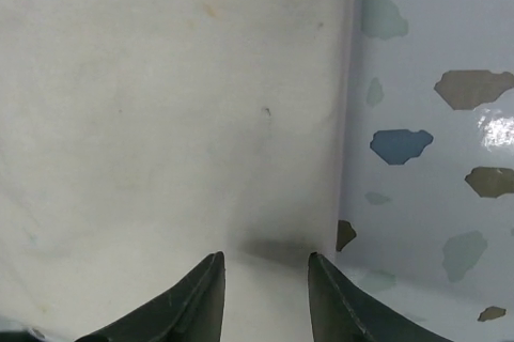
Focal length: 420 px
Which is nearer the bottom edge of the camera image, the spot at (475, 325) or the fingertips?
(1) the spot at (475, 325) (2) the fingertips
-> 1
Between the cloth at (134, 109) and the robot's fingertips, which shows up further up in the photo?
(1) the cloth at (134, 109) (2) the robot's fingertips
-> 1
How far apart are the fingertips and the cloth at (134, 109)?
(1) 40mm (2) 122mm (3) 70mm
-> 3
